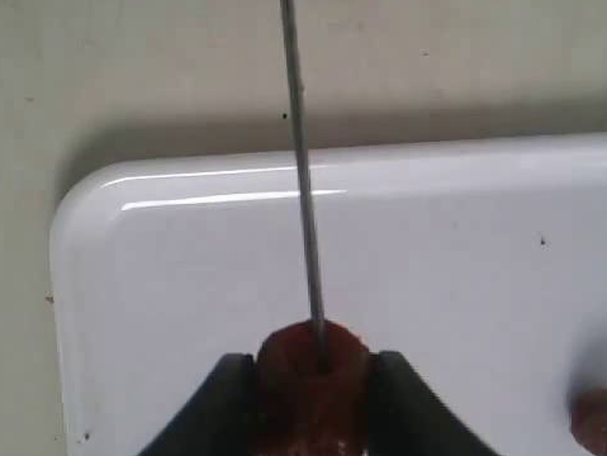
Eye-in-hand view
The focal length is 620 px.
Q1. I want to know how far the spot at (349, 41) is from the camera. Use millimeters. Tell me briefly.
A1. I'd say 231 millimetres.

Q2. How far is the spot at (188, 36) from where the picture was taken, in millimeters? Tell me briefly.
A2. I'd estimate 225 millimetres.

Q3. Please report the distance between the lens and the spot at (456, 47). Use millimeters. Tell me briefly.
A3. Maybe 235 millimetres.

